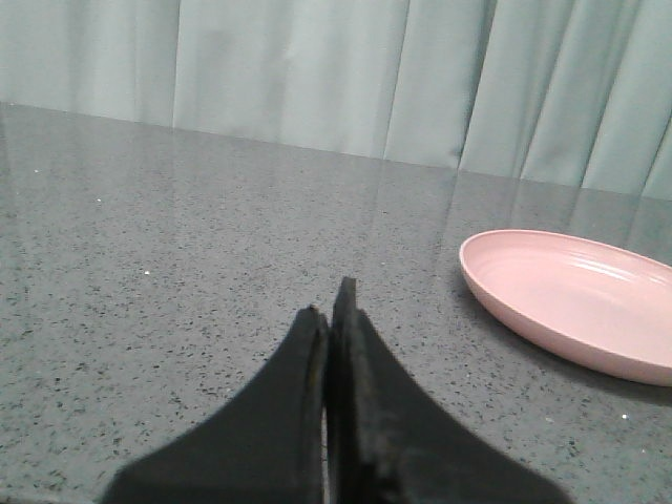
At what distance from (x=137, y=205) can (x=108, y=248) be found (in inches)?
3.63

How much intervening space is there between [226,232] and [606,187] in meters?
0.622

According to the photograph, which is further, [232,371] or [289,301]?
[289,301]

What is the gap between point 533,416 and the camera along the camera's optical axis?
0.260 meters

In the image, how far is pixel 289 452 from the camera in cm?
5.9

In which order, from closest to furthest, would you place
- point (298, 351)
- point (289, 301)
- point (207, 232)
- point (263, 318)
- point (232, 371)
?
point (298, 351) < point (232, 371) < point (263, 318) < point (289, 301) < point (207, 232)

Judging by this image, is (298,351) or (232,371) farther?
(232,371)

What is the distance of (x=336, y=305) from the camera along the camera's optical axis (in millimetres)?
124

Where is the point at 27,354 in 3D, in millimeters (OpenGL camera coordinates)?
(-148, -60, -249)

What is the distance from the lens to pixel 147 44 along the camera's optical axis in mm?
714

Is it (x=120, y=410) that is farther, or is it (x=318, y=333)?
(x=120, y=410)

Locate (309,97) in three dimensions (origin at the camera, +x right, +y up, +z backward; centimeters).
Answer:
(-4.0, 19.0, -74.3)

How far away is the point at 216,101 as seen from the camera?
74.5 cm

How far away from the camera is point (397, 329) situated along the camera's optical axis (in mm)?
319

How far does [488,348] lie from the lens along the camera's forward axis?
0.314m

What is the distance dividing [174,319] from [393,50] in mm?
541

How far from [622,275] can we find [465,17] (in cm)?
43.0

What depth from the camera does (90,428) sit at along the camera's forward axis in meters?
0.212

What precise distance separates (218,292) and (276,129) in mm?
470

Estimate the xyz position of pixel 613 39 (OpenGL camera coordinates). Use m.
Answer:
(0.384, 0.263, -0.721)

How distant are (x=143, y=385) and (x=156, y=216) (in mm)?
218

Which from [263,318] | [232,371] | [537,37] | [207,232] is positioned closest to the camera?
[232,371]

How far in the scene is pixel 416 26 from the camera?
2.296 ft
